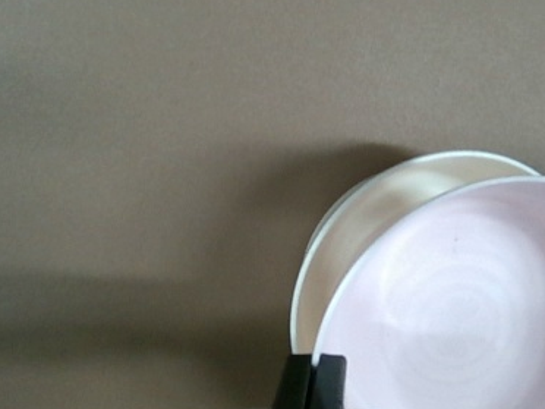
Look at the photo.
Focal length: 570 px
From where the picture was taken, the pink bowl at <523, 333> is about 19.4 cm away.
Measured point to point, the pink bowl at <523, 333> and the point at <321, 31> are 13.5 cm apart.
The camera is separated from the point at <302, 30> by 21.5 cm.
Relative to the camera, the point at <526, 376> sits at a depth of 19.5 cm.
